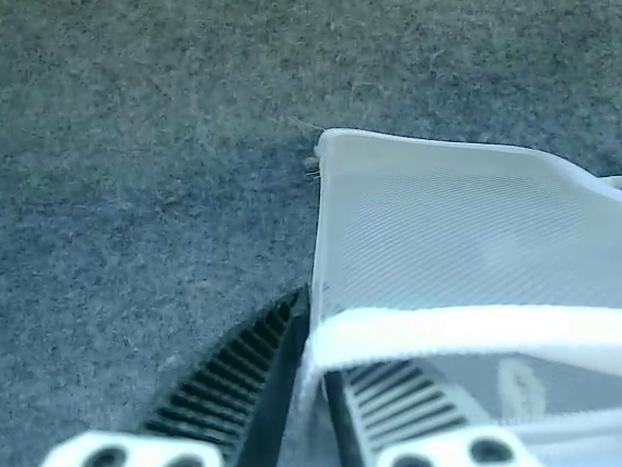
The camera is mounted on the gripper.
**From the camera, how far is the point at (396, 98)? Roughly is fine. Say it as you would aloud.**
twenty-nine centimetres

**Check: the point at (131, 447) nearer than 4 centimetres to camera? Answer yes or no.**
no

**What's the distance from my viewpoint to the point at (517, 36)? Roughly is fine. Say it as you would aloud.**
thirty centimetres

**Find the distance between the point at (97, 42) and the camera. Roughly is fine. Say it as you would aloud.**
thirty-one centimetres

